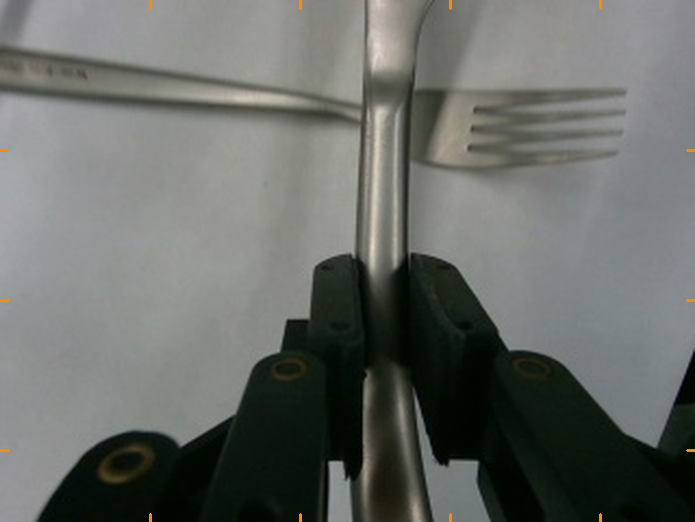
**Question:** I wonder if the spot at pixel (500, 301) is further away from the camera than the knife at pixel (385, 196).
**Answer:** yes

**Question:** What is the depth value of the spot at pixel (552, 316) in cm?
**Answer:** around 14.9 cm

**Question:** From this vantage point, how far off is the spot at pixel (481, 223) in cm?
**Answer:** around 14.8 cm

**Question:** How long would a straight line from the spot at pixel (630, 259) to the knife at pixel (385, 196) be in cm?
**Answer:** around 10.1 cm

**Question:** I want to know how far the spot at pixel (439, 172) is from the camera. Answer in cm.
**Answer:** around 14.8 cm

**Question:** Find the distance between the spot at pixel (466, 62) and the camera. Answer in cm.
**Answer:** around 14.7 cm

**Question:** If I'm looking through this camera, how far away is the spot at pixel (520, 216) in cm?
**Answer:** around 14.8 cm

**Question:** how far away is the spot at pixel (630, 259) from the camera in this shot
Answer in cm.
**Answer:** around 14.8 cm

